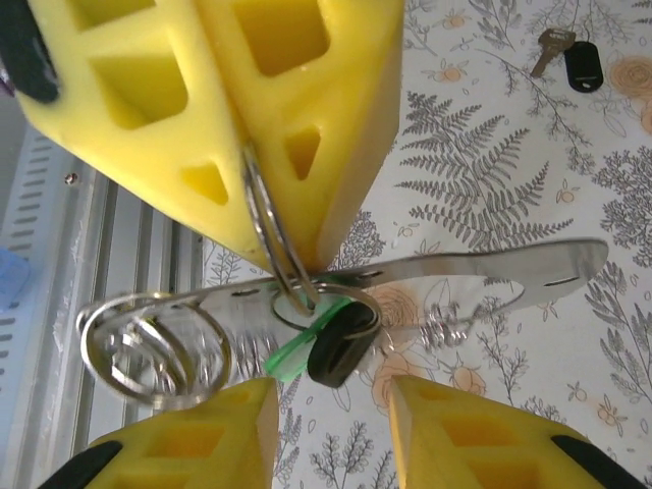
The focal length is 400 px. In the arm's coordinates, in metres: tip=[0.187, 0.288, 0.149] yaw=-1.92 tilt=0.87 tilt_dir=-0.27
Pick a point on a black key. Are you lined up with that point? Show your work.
Black key: at (583, 65)
Going straight down, the gripper lands at: (354, 411)
Offset right in the picture ~ 0.178 m
Offset up in the picture ~ 0.230 m
Picture right, in the arm's axes = (cos(yaw), sin(yaw)) = (cos(-1.92), sin(-1.92)) = (-0.342, -0.940)
Picture up, in the arm's axes = (-sin(yaw), cos(yaw)) = (0.940, -0.342)
Move = offset right * picture right + offset up * picture up = 0.178 * (-0.342, -0.940) + 0.230 * (0.940, -0.342) = (0.155, -0.246) m
Target = tip + move = (0.187, 0.288) + (0.155, -0.246) = (0.342, 0.042) m
Length of the move = sqrt(0.155**2 + (-0.246)**2) = 0.291 m
Lined up (within 0.02 m)? 0.291 >= 0.02, so no
